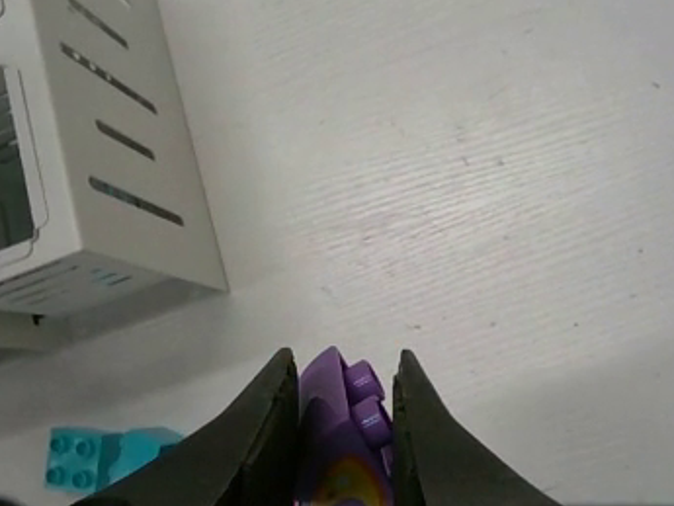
<question>Camera distance of pixel (30,270), in cm?</question>
<answer>29.6 centimeters</answer>
<question>Please verify whether the lens is less than 88 centimeters from pixel (522,26).</question>
<answer>Yes</answer>
<question>is pixel (237,213) closer than 90 centimeters to the camera</question>
<answer>Yes</answer>
<question>Can you estimate how far pixel (57,290) is from pixel (30,270), in cm?</question>
<answer>6.6 centimeters</answer>
